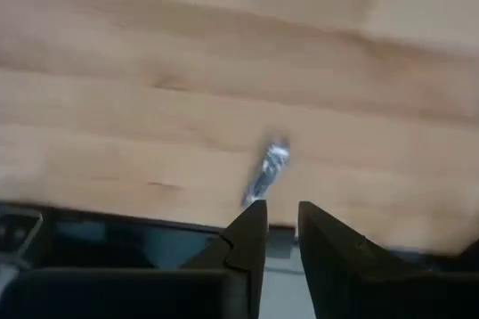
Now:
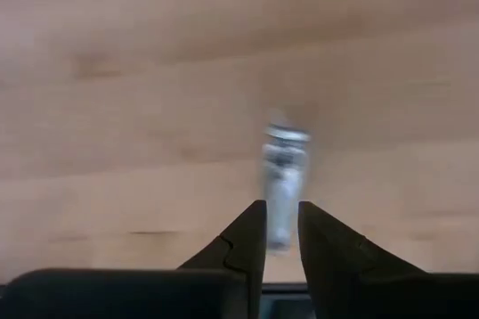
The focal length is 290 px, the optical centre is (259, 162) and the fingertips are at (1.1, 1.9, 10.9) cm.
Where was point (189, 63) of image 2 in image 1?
[230, 96]
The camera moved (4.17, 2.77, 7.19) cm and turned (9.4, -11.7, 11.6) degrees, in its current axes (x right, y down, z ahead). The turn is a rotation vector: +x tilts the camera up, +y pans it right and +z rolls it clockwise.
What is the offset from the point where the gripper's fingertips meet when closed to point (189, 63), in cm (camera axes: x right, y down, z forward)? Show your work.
In image 1: (230, 96)
Lens distortion: small
Without the rotation = (230, 96) rotated by (-9.4, 11.7, -11.6) degrees = (282, 146)
Parallax in x = 282 − 189 = 93 px
Pixels from centre = 282 − 259 = 23 px
Depth = (focal length × move right − pixels from centre × move ahead) / parallax = (290 × 4.17 − 23 × 7.19) / 93 = (1209.3 − 165.37) / 93 = 1043.93 / 93 = 11.2 cm
Right of the camera = (x − centre x) × depth / focal length = (189 − 259) × 11.2 / 290 = -2.7 cm
Down from the camera = (y − centre y) × depth / focal length = (63 − 162) × 11.2 / 290 = -3.8 cm
From the fingertips = (right, down, depth) − fingertips = (-2.7, -3.8, 11.2) − (1.1, 1.9, 10.9) = (-3.8, -5.7, 0.3) cm
Would closing now pinch that exact spot? no
